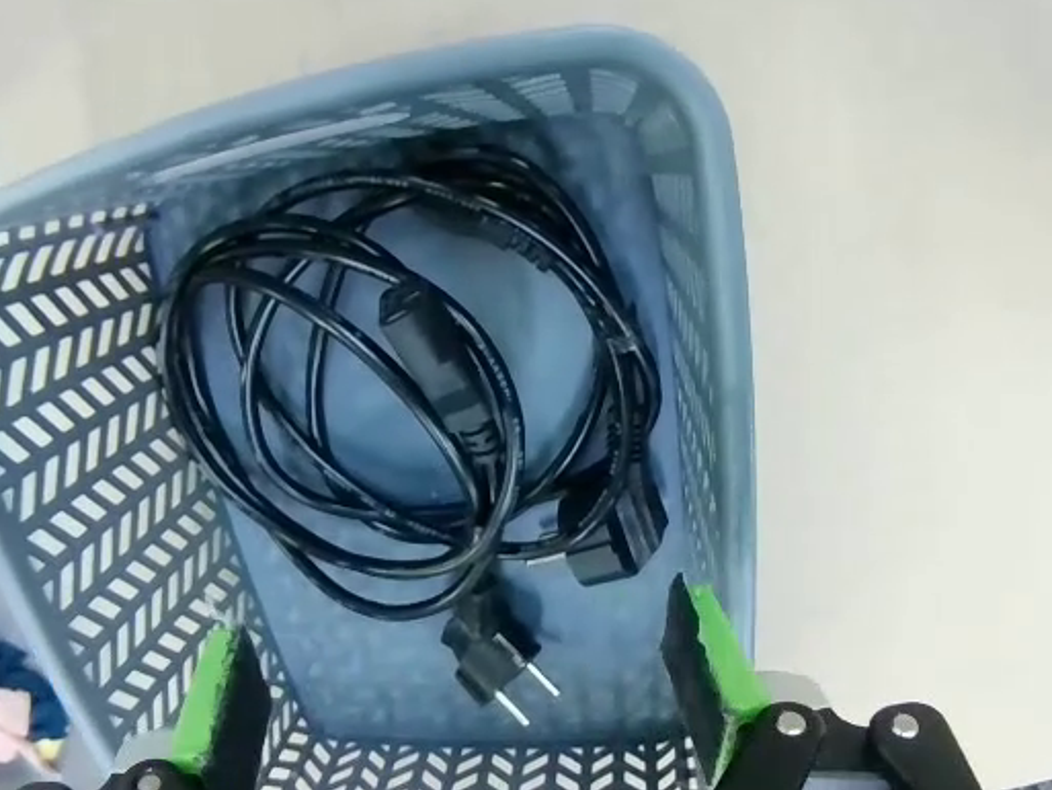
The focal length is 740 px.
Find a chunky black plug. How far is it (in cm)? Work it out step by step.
Pixel: (491, 645)
Opposite edges: (460, 680), (532, 636)
Apparent span = √((532 − 460)² + (680 − 636)²) = 84 px
True span ≈ 3.8 cm
Depth = focal length × true span / apparent span = 740 × 3.8 / 84 = 33.5 cm
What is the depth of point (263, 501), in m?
0.304
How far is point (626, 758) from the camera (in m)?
0.333
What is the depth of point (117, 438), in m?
0.262
